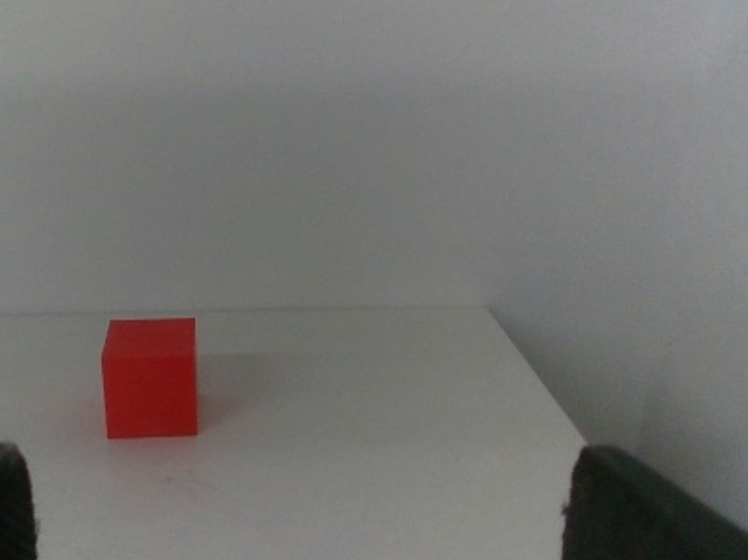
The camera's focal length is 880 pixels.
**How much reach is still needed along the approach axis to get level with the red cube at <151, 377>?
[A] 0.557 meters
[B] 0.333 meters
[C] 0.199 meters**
[B] 0.333 meters

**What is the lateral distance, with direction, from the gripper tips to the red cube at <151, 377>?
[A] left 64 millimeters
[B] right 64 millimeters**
[A] left 64 millimeters

